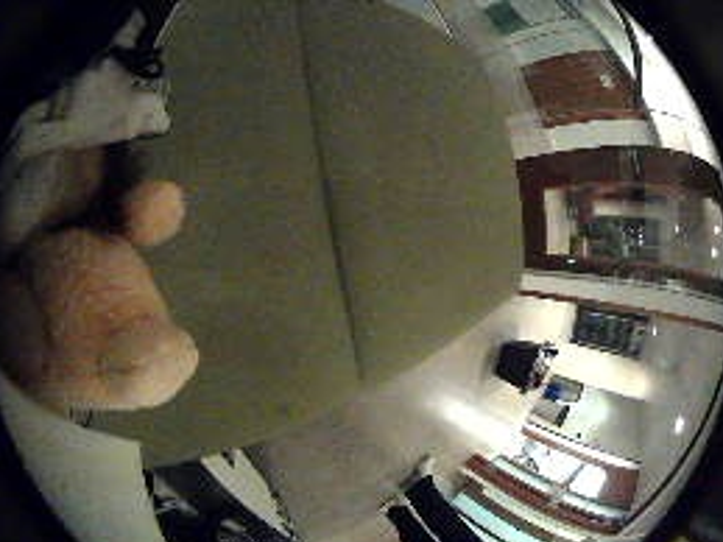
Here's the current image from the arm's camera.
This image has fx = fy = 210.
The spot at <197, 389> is 0.0 centimetres above the work surface.
